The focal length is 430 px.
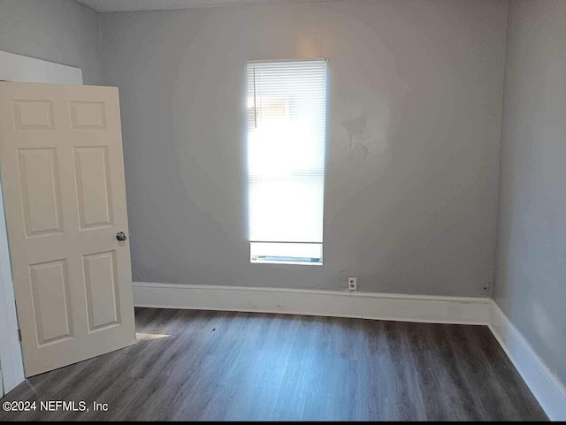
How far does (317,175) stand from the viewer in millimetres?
3721

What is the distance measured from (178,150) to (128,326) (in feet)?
5.10

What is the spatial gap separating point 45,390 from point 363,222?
2632 millimetres

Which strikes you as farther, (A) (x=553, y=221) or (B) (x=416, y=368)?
(B) (x=416, y=368)

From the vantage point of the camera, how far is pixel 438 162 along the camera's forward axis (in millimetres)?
3545

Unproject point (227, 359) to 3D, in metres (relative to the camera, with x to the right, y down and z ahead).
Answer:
(-0.40, 1.06, 3.14)

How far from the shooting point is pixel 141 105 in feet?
12.7

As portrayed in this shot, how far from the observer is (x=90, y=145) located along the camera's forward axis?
2996mm

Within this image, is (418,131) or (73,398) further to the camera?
(418,131)

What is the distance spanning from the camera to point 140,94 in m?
3.85

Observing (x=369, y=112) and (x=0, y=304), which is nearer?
(x=0, y=304)

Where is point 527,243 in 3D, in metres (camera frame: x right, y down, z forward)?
(1.62, 0.20, 2.86)

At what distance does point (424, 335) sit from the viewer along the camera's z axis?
3479 mm

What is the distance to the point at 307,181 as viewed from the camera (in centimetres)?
374

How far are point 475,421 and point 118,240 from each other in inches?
103

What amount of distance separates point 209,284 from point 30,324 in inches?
60.6

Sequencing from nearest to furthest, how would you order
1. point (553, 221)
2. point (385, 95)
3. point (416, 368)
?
point (553, 221), point (416, 368), point (385, 95)

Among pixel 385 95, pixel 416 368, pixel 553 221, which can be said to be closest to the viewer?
pixel 553 221

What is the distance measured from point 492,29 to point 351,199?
1.69 meters

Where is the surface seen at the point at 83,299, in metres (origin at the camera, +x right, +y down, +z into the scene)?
(-1.42, 0.62, 3.09)

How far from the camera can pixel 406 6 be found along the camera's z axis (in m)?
3.38

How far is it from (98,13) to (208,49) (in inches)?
41.0

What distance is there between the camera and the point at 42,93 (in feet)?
9.08
